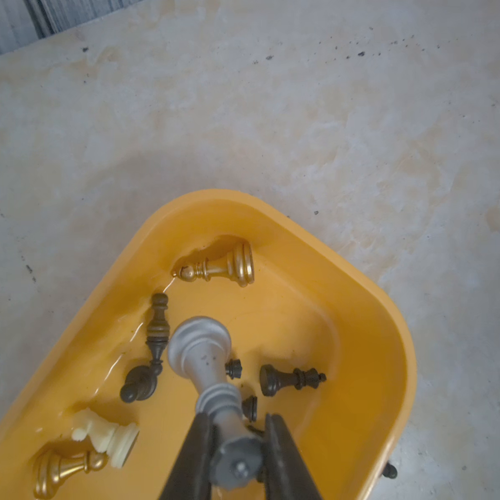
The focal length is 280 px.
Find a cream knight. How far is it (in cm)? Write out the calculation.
Pixel: (106, 433)
Opposite edges: (73, 424), (131, 448)
Apparent span = √((131 − 73)² + (448 − 424)²) = 63 px
True span ≈ 4.0 cm
Depth = focal length × true span ÷ apparent span = 280 × 4.0 ÷ 63 = 17.8 cm
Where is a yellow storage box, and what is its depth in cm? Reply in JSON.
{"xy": [402, 342], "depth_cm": 14.3}
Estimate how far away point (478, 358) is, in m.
0.213
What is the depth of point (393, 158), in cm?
22.8
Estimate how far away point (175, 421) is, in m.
0.190
